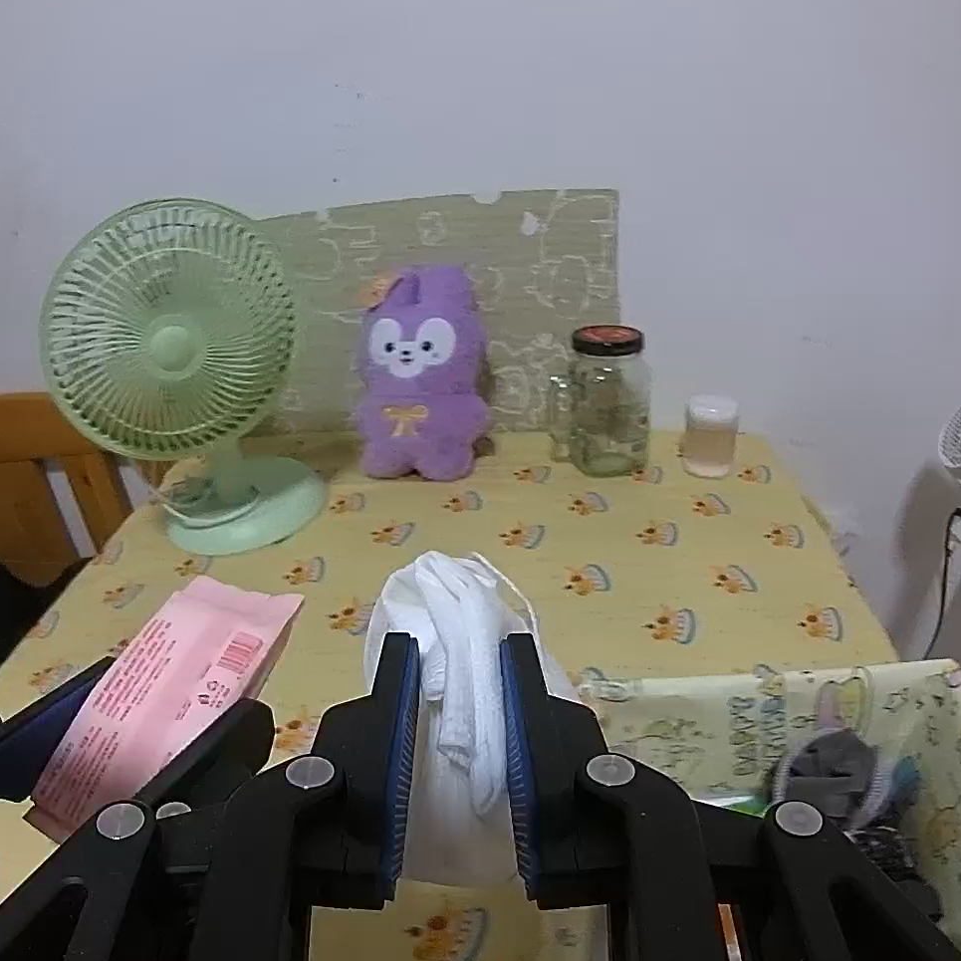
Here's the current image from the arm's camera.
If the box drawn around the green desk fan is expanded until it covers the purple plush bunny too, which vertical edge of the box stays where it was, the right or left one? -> left
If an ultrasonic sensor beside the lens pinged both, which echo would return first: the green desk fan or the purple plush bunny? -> the green desk fan
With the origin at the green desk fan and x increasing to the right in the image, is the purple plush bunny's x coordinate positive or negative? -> positive
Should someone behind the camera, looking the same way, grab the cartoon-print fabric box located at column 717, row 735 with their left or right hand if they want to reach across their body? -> left
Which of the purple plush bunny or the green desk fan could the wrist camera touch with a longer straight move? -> the purple plush bunny
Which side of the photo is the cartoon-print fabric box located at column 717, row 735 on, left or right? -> right
